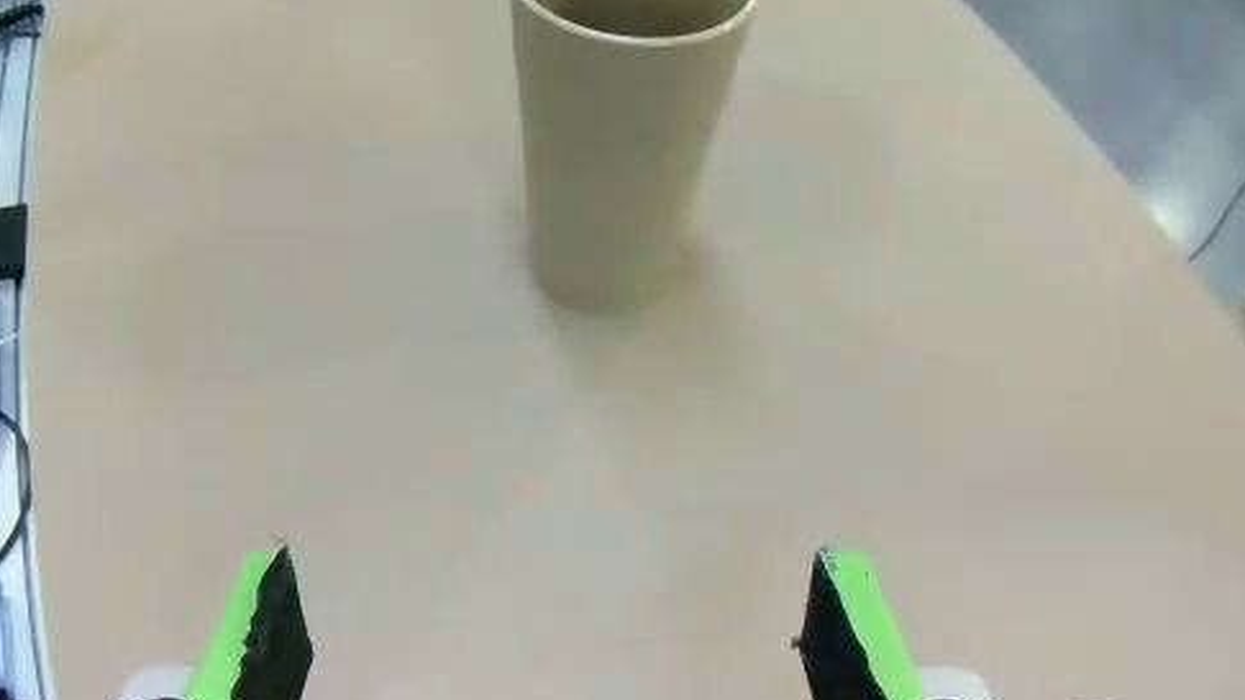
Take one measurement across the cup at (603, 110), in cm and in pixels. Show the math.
Physical size ≈ 7.3 cm
Edge pixels: (521, 110), (721, 110)
Size in pixels = 721 - 521 = 200 px
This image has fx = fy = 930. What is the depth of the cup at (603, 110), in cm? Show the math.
Distance = focal length × physical size / size in pixels = 930 × 7.3 / 200 = 33.9 cm
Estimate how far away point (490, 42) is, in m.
0.52
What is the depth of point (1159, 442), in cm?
37.6
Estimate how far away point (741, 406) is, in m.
0.39
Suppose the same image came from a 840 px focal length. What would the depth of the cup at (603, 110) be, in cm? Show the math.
Distance = focal length × physical size / size in pixels = 840 × 7.3 / 200 = 30.7 cm
